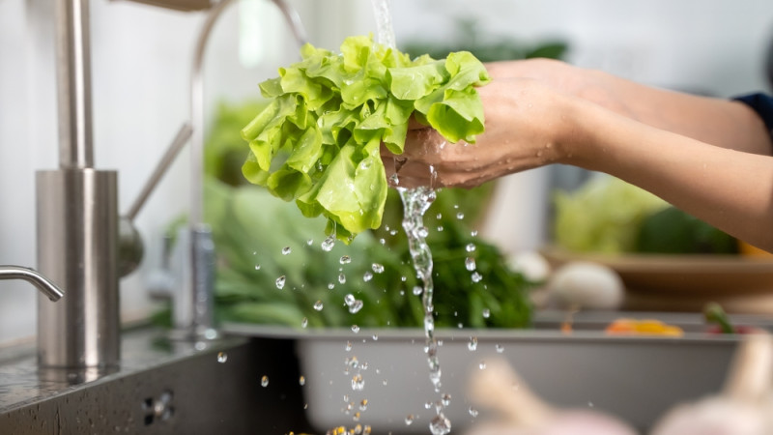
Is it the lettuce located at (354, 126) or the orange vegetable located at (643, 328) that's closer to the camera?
The lettuce is closest.

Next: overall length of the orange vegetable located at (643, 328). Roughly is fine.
About 0.1m.

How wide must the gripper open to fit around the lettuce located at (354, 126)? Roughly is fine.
0.2m

